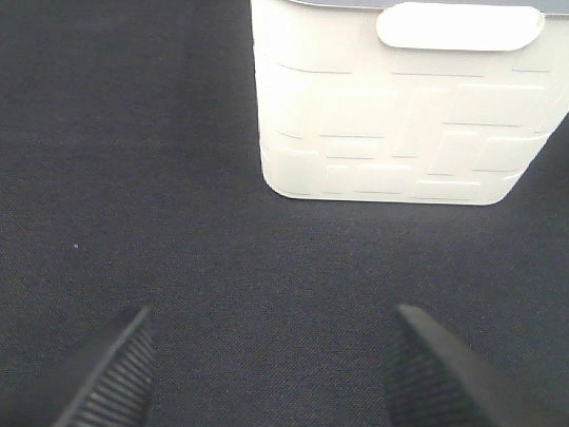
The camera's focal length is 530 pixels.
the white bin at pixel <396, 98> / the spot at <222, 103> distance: 0.221 meters.
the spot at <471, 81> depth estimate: 0.334 meters.
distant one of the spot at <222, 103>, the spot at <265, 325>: The spot at <222, 103>.
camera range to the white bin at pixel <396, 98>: 0.347 meters.
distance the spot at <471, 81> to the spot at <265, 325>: 0.212 meters.
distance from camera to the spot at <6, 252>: 0.400 meters.
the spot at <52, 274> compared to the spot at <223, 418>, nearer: The spot at <223, 418>.
